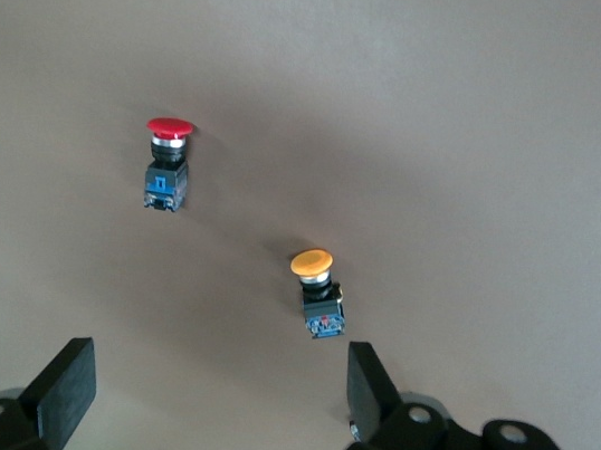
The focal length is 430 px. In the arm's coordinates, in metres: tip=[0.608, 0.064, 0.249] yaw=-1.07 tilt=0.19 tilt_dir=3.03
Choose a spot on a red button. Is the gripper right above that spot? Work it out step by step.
Red button: at (169, 165)
Going straight down, the gripper lands at: (268, 187)
Gap right in the picture ≈ -0.085 m
Gap up in the picture ≈ 0.025 m
Picture right, in the arm's axes = (cos(yaw), sin(yaw)) = (cos(-1.07), sin(-1.07)) = (0.480, -0.877)
Picture up, in the arm's axes = (-sin(yaw), cos(yaw)) = (0.877, 0.480)
Move = gap right * picture right + gap up * picture up = -0.085 * (0.480, -0.877) + 0.025 * (0.877, 0.480) = (-0.019, 0.087) m
Goal = tip + move = (0.608, 0.064) + (-0.019, 0.087) = (0.589, 0.151) m
Length of the move = sqrt((-0.019)^2 + 0.087^2) = 0.089 m
Lined up (within 0.02 m)? 0.089 >= 0.02, so no
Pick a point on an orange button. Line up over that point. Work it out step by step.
Orange button: at (317, 296)
Going straight down, the gripper lands at: (268, 187)
Gap right in the picture ≈ 0.047 m
Gap up in the picture ≈ -0.097 m
Picture right, in the arm's axes = (cos(yaw), sin(yaw)) = (cos(-1.07), sin(-1.07)) = (0.480, -0.877)
Picture up, in the arm's axes = (-sin(yaw), cos(yaw)) = (0.877, 0.480)
Move = gap right * picture right + gap up * picture up = 0.047 * (0.480, -0.877) + (-0.097) * (0.877, 0.480) = (-0.063, -0.088) m
Goal = tip + move = (0.608, 0.064) + (-0.063, -0.088) = (0.545, -0.024) m
Length of the move = sqrt((-0.063)^2 + (-0.088)^2) = 0.108 m
Lined up to begin with (within 0.02 m)? 0.108 >= 0.02, so no
